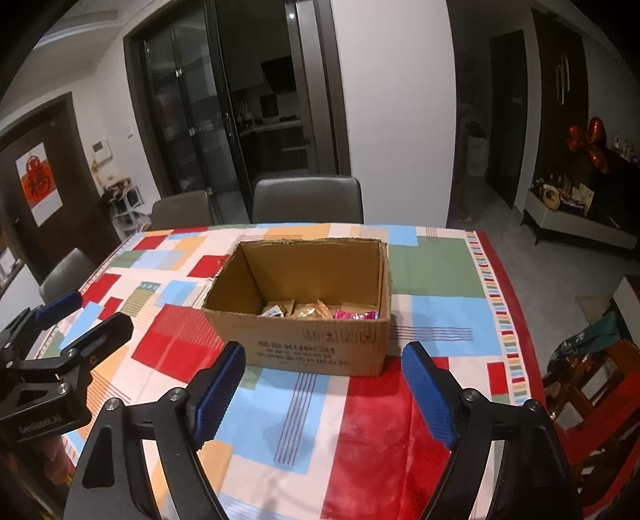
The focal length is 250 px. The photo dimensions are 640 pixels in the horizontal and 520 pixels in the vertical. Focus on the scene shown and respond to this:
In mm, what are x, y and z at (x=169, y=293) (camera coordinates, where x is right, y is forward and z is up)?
(-406, 558, -48)

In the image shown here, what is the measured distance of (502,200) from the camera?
2.28m

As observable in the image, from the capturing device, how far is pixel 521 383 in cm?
27.9

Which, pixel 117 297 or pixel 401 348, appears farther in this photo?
pixel 117 297

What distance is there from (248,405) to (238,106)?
399.2 cm

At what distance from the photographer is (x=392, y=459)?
250 millimetres

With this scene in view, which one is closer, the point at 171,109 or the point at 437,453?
the point at 437,453

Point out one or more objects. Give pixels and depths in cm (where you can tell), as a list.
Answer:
- open brown cardboard box (320, 344): 29.2 cm
- pink packet (356, 315)
- counter (440, 276): 49.4 cm

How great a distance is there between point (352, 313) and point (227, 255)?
41.0 cm

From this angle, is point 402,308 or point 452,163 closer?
point 402,308

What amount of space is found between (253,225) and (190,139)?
4.354ft

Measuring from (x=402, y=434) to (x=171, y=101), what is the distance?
2.17 metres

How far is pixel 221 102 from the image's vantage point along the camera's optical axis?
1202mm

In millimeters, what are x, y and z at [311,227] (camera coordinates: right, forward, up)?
(-36, 705, 138)

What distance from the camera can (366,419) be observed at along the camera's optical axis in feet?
0.99

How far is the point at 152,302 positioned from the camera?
54.2 cm

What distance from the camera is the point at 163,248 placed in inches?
29.86

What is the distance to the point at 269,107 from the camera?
3141mm
